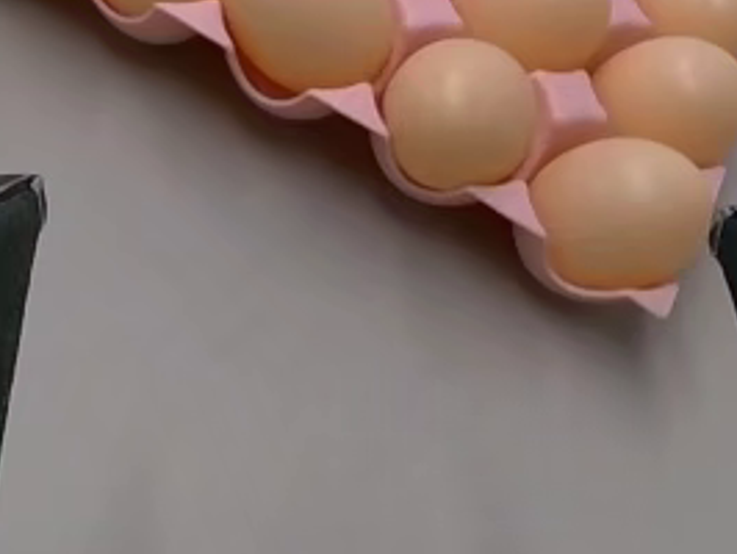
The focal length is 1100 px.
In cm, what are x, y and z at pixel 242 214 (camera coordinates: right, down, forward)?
(-3.2, -1.6, 28.0)

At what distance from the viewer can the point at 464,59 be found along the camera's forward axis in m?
0.267

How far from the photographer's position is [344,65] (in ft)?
0.884

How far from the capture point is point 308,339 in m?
0.265

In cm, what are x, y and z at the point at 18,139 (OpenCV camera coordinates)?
(-8.9, -3.5, 27.1)

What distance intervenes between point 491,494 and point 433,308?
0.049 metres

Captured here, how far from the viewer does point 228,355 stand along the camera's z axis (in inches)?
10.06

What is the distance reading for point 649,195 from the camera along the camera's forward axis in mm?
266

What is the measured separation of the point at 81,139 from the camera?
0.911 feet

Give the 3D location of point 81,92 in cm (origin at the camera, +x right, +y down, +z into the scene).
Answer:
(-7.7, -4.9, 28.7)

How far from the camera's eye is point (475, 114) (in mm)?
261

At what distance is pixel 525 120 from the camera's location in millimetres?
271

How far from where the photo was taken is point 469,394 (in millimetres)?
269

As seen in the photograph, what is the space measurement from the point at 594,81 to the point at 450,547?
0.134 meters
